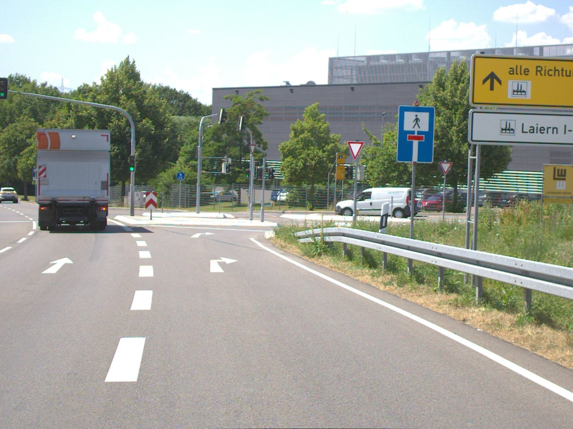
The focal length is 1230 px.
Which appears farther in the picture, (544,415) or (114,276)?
(114,276)

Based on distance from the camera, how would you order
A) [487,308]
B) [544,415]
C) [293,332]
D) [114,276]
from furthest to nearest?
[114,276] > [487,308] > [293,332] > [544,415]

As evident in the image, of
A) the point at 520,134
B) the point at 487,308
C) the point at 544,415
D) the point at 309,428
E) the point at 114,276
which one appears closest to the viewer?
the point at 309,428

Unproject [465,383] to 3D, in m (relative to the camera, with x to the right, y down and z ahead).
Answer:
(1.43, 1.35, 9.83)

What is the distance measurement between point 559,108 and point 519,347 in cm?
674

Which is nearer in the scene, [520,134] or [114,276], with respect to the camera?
[520,134]

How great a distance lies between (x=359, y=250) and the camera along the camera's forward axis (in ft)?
84.0

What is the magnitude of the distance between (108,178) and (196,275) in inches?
849

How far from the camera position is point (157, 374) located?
10280 millimetres

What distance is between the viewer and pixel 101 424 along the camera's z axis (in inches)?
317

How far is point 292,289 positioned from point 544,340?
23.0 ft

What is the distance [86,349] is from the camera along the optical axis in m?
11.8

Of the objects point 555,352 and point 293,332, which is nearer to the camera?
point 555,352

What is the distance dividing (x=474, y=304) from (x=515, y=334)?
283cm

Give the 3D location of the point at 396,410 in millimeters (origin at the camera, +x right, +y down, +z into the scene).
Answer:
(752, 1342, 8414)

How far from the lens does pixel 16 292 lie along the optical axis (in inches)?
717

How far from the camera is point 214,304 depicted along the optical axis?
53.9 feet

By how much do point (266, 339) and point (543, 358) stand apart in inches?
114

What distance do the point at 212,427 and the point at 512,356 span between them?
4302 mm

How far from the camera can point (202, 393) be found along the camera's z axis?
9235 millimetres

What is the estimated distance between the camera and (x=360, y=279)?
2105 centimetres

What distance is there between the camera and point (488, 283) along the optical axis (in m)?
15.6

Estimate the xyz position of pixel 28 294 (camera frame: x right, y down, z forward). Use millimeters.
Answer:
(-3745, 1158, 17905)
